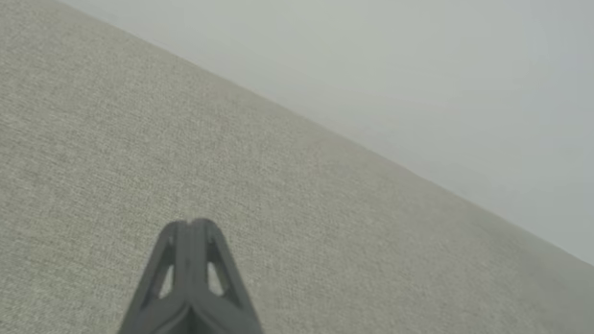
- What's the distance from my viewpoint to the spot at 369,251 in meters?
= 0.330
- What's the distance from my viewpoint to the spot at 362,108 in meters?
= 0.675
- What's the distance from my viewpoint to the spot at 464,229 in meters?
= 0.456
